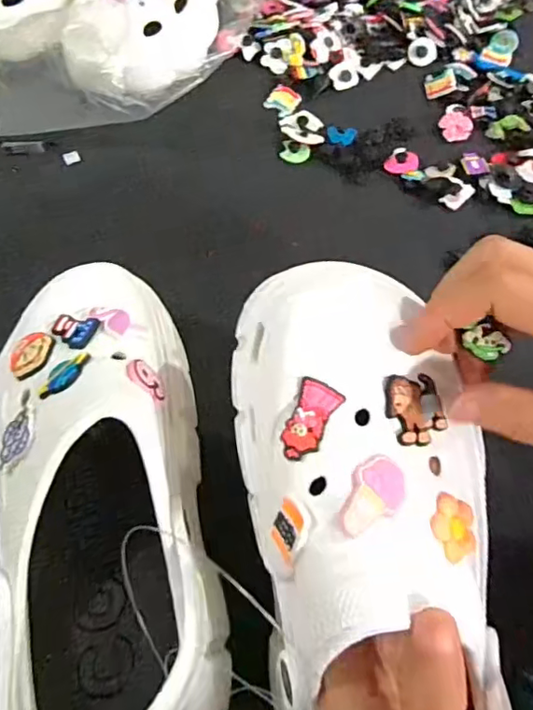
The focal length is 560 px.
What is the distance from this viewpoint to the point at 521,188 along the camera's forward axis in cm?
43.8

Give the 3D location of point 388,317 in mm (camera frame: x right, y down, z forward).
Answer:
(53, -18, 245)

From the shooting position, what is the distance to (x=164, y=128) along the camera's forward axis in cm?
48.5

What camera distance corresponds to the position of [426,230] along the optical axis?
43.2 cm

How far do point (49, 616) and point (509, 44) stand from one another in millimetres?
593

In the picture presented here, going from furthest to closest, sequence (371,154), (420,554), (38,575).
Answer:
(371,154), (38,575), (420,554)

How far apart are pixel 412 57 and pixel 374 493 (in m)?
0.46

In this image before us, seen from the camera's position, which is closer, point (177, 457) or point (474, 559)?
point (474, 559)

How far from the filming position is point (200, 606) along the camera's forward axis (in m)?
0.25

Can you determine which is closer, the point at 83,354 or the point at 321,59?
the point at 83,354

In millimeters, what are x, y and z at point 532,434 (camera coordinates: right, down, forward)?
(101, 28, 222)

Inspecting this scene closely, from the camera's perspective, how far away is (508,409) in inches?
8.74

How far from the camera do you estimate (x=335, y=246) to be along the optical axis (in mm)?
430

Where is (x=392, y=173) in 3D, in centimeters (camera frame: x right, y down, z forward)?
(10.7, -15.4, 45.5)

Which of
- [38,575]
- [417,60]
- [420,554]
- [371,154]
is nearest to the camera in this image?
[420,554]

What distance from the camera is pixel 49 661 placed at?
26.8 centimetres

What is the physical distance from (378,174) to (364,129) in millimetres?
58

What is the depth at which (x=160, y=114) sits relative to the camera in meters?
0.49

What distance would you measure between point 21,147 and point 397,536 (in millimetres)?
434

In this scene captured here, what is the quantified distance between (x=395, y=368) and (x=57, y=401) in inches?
6.14

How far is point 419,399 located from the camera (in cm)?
24.2

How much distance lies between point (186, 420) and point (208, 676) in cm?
12.0

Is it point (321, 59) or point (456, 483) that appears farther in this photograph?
point (321, 59)
